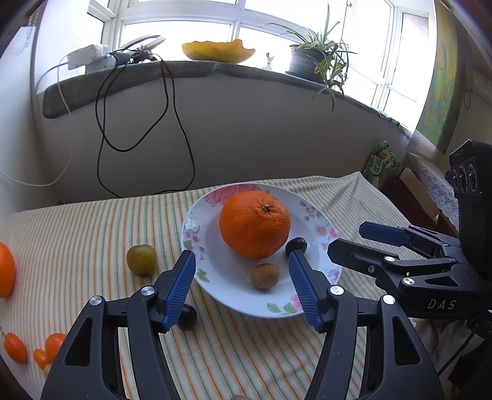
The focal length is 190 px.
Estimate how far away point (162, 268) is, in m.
0.177
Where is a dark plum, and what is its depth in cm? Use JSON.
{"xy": [295, 245], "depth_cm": 19.8}
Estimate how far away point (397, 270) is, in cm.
7.5
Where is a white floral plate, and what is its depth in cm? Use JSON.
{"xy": [196, 240], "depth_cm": 18.3}
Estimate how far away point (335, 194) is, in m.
0.325
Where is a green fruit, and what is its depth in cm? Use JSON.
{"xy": [141, 260], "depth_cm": 15.4}
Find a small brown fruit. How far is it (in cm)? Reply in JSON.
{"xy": [265, 276], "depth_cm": 16.4}
